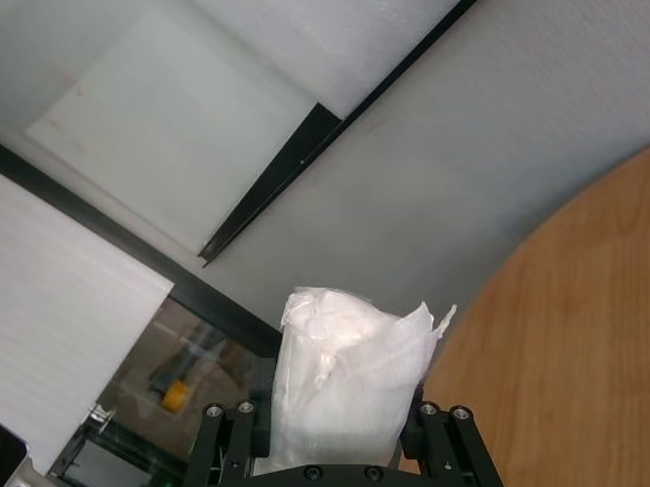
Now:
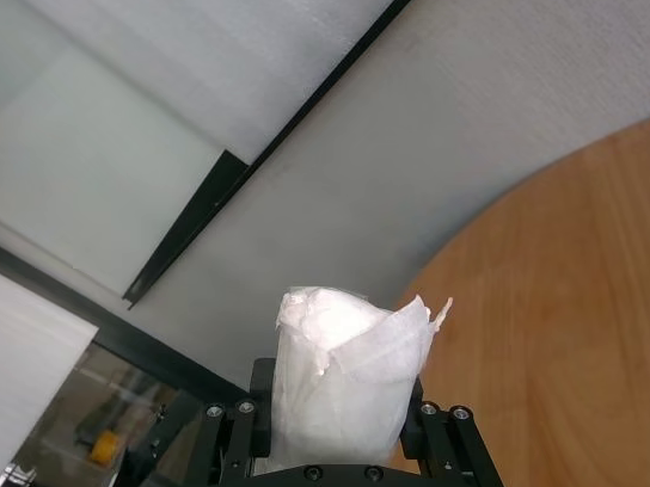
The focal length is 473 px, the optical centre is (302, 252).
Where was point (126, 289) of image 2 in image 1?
[202, 247]
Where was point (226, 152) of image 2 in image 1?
[318, 105]
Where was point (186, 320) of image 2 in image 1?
[259, 280]
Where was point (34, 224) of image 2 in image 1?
[118, 181]
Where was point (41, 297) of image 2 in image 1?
[122, 252]
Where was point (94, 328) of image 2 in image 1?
[170, 284]
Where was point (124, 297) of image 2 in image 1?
[200, 255]
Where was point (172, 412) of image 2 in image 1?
hidden
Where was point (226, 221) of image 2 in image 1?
[310, 180]
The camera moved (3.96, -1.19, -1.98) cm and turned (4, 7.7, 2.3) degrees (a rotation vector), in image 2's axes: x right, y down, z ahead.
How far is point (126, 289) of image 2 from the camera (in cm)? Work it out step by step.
Match in image 1: (202, 247)
Lens distortion: small
Without the rotation = (202, 247) rotated by (-4, -7.7, -2.3) degrees = (133, 286)
Shift in x = 133 - 126 = 7 px, too small to triangulate
Estimated depth ~ 178.1 cm
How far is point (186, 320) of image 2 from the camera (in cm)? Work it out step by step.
Match in image 1: (259, 280)
Lens distortion: small
Without the rotation = (259, 280) rotated by (-4, -7.7, -2.3) degrees = (195, 317)
Shift in x = 195 - 186 = 9 px, too small to triangulate
Estimated depth ~ 175.7 cm
